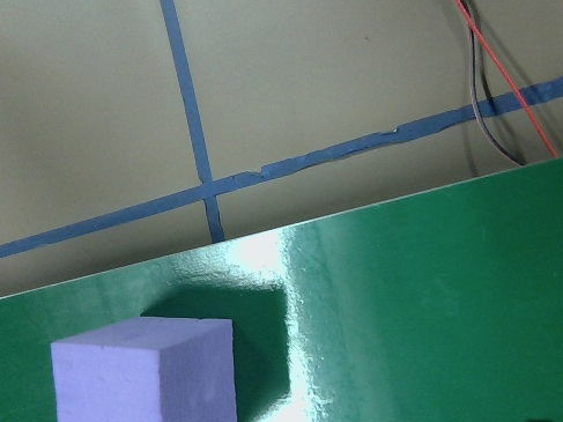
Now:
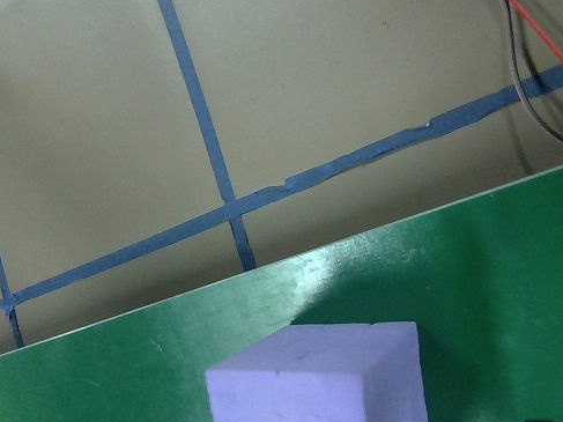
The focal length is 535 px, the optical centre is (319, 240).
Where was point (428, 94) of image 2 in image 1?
[398, 104]
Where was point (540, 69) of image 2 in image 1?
[494, 94]
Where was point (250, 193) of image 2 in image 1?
[226, 176]
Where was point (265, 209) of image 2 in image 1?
[239, 192]
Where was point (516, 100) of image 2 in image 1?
[472, 117]
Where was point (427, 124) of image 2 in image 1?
[394, 130]
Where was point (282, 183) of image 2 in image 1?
[258, 170]
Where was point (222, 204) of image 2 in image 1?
[198, 183]
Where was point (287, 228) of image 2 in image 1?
[258, 211]
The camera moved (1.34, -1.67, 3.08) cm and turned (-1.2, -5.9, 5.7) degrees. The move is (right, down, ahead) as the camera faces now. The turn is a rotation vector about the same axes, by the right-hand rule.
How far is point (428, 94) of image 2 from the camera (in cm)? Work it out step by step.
Same point in image 1: (398, 104)
Lens distortion: small
Without the rotation = (398, 104) rotated by (1.2, 5.9, -5.7) degrees = (441, 79)
Parallax in y = 79 − 94 = -15 px
Pixels from centre = 79 − 240 = -161 px
Depth = (focal length × move down − pixels from centre × move ahead) ÷ parallax = (535 × (-1.67) − (-161) × 3.08) ÷ (-15) = (-893.45 − (-495.88)) ÷ (-15) = -397.57 ÷ (-15) = 26.5 cm
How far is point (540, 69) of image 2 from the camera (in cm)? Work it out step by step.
Same point in image 1: (494, 94)
Lens distortion: small
Without the rotation = (494, 94) rotated by (1.2, 5.9, -5.7) degrees = (542, 56)
Parallax in y = 56 − 69 = -13 px
Pixels from centre = 56 − 240 = -184 px
Depth = (focal length × move down − pixels from centre × move ahead) ÷ parallax = (535 × (-1.67) − (-184) × 3.08) ÷ (-13) = (-893.45 − (-566.72)) ÷ (-13) = -326.73 ÷ (-13) = 25.1 cm
